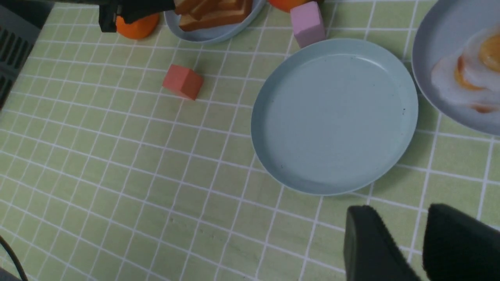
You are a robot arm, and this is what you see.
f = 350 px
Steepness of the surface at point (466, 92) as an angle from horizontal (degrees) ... 6
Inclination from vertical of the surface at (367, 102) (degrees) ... 89
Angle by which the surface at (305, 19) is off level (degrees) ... 4
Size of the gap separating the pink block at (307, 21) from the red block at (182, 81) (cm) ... 14.9
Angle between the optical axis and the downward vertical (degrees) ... 33
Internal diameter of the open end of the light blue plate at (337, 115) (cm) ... 17.8
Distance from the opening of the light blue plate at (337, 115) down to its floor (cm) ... 1.5
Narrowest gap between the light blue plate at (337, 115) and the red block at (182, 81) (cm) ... 10.8
